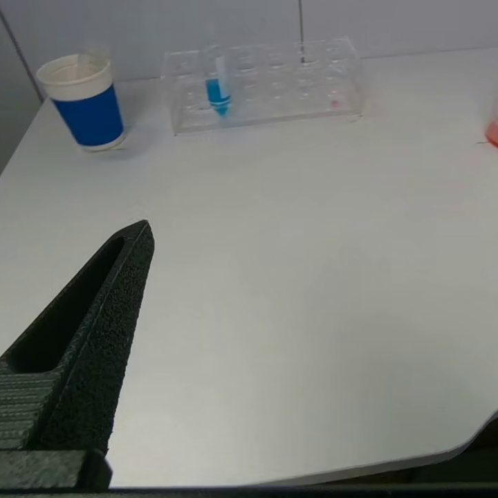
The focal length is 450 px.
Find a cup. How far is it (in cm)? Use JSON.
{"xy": [74, 77], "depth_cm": 49.4}
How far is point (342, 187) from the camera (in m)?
0.46
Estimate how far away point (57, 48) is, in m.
0.65
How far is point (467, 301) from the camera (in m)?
0.35
